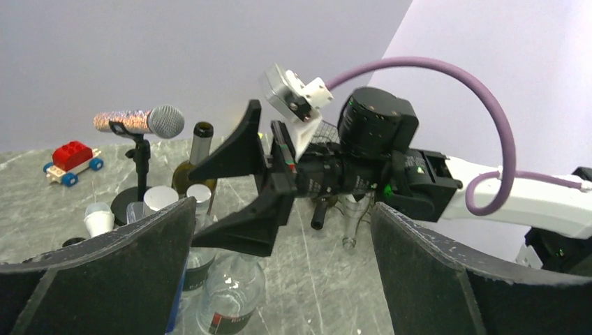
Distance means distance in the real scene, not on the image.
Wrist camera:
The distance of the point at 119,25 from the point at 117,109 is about 0.196 meters.
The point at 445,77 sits 0.866 meters from the camera.
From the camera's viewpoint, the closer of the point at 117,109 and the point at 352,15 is the point at 117,109.
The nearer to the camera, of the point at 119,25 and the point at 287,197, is the point at 287,197.
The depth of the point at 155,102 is 0.739 meters.
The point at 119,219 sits 0.594 meters from the camera.
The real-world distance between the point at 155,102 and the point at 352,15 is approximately 0.586 meters.
